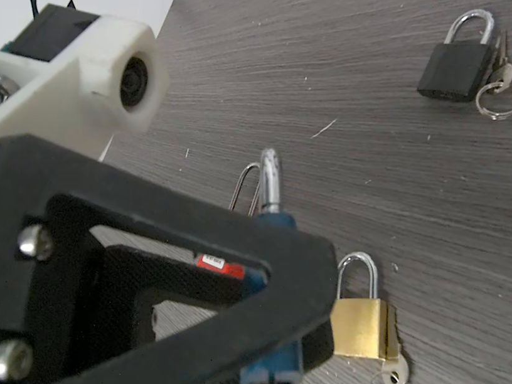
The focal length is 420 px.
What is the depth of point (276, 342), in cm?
8.4
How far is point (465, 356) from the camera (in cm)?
18.4
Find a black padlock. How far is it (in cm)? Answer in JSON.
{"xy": [460, 63], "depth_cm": 23.0}
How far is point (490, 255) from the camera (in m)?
0.193
